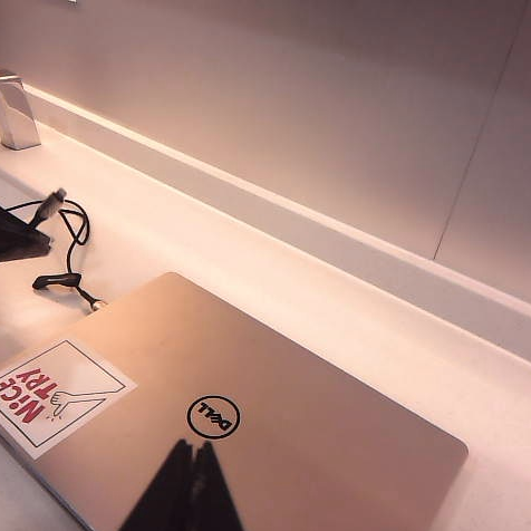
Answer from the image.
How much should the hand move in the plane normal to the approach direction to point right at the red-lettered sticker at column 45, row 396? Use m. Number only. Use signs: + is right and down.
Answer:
-0.146, 0.205
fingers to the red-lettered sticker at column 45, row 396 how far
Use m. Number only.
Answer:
0.329
